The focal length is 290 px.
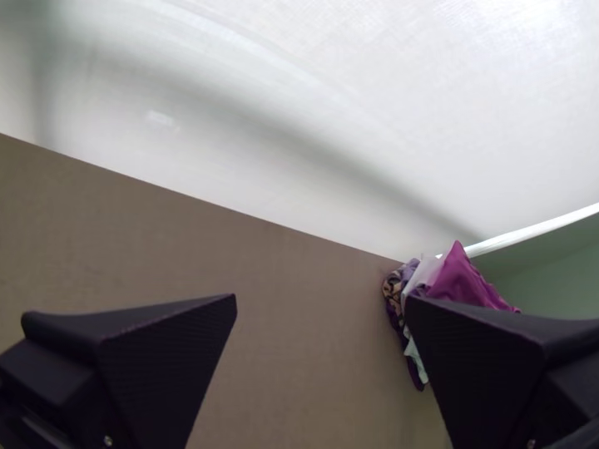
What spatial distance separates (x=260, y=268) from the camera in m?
0.460

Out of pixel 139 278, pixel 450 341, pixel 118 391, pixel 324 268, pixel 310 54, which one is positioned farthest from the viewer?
pixel 324 268

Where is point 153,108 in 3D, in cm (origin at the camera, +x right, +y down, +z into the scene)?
(-21.2, -16.6, 35.1)

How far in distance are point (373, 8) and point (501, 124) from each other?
30.6 cm

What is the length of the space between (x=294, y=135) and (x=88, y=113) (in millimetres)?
337

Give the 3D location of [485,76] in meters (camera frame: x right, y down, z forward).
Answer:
(0.249, -0.205, 0.292)

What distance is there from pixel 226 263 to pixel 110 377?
0.388 meters

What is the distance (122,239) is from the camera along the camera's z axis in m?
0.333

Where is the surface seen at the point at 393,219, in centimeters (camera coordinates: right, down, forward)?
(23.0, -1.2, 68.0)

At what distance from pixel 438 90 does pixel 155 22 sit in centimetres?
36.9

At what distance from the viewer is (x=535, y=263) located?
4.185ft

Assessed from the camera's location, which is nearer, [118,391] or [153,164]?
[118,391]

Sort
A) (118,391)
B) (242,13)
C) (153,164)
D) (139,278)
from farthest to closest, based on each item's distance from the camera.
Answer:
(153,164)
(139,278)
(242,13)
(118,391)

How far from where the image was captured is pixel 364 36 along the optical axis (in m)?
0.266

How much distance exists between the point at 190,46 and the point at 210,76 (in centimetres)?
5.1

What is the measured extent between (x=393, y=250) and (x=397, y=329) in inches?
8.12

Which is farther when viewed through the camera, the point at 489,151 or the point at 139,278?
the point at 489,151

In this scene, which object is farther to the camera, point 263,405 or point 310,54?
point 263,405

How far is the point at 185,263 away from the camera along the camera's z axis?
0.382 meters

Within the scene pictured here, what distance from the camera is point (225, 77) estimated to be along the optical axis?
0.321 m

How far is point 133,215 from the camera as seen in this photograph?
352mm

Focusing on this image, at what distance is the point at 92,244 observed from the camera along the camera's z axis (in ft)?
0.993

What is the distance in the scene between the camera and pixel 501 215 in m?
0.719
